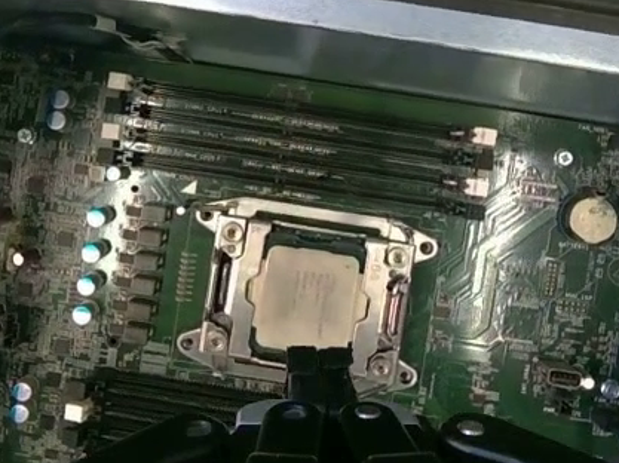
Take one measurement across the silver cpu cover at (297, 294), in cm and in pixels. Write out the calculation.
Actual size ≈ 8.2 cm
Edge pixels: (210, 282), (404, 309)
Size in the image = √((404 − 210)² + (309 − 282)²) = 196 px
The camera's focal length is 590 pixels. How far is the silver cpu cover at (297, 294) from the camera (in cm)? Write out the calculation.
Distance = focal length × actual size ÷ size in the image = 590 × 8.2 ÷ 196 = 24.7 cm
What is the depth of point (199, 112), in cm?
25.0
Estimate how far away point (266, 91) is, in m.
0.250
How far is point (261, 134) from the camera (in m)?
0.249
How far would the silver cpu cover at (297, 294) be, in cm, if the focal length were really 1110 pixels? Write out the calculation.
Distance = focal length × actual size ÷ size in the image = 1110 × 8.2 ÷ 196 = 46.4 cm
